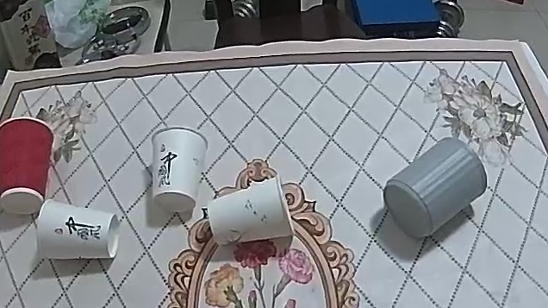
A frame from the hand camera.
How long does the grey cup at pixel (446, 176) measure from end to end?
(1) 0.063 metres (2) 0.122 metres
(2)

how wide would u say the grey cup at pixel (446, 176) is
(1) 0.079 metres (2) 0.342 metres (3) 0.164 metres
(1)

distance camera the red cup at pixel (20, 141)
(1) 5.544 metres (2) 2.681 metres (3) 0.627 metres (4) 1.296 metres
(3)

